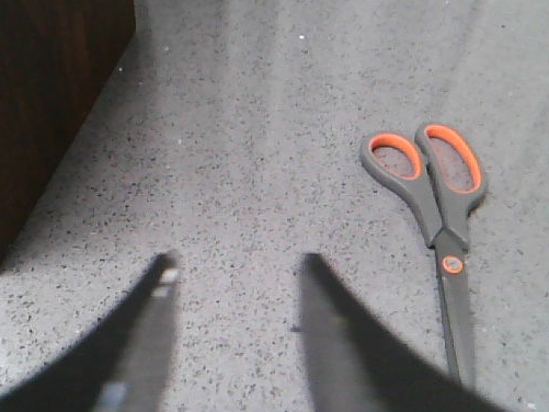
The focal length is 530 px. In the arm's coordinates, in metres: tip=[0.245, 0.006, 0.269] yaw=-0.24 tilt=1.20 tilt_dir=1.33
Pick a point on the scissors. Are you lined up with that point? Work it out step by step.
Scissors: pixel (445, 222)
Going straight down, the gripper lands: below the picture
Gap right in the picture ≈ 0.119 m
Gap up in the picture ≈ 0.138 m
Picture right, in the arm's axes = (cos(yaw), sin(yaw)) = (cos(-0.24), sin(-0.24)) = (0.971, -0.238)
Picture up, in the arm's axes = (-sin(yaw), cos(yaw)) = (0.238, 0.971)
Move = gap right × picture right + gap up × picture up = 0.119 × (0.971, -0.238) + 0.138 × (0.238, 0.971) = (0.148, 0.106) m
New position = tip + move = (0.245, 0.006) + (0.148, 0.106) = (0.393, 0.112) m
Length of the move = √(0.148² + 0.106²) = 0.182 m
Lined up (within 0.02 m)? 0.182 ≥ 0.02, so no
